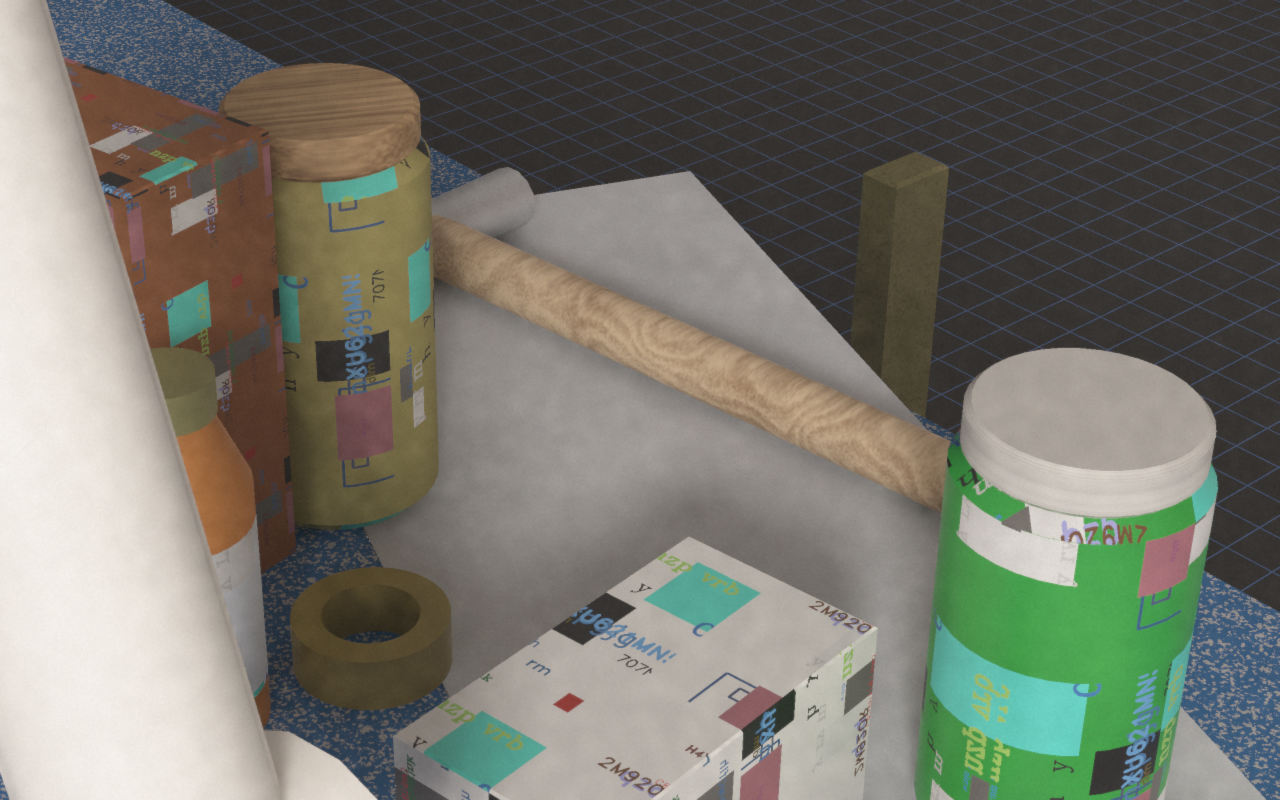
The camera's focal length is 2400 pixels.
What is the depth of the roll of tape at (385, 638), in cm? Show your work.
True size ≈ 5.1 cm
Opposite edges: (291, 638), (451, 638)
Size in the image = 451 - 291 = 160 px
Depth = focal length × true size / size in the image = 2400 × 5.1 / 160 = 76.5 cm
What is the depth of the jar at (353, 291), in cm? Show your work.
True size ≈ 15.9 cm
Opposite edges: (312, 64), (394, 515)
Size in the image = √((394 - 312)² + (515 - 64)²) = 458 px
Depth = focal length × true size / size in the image = 2400 × 15.9 / 458 = 83.3 cm
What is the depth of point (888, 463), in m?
0.860
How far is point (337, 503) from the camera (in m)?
0.835
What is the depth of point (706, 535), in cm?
84.9
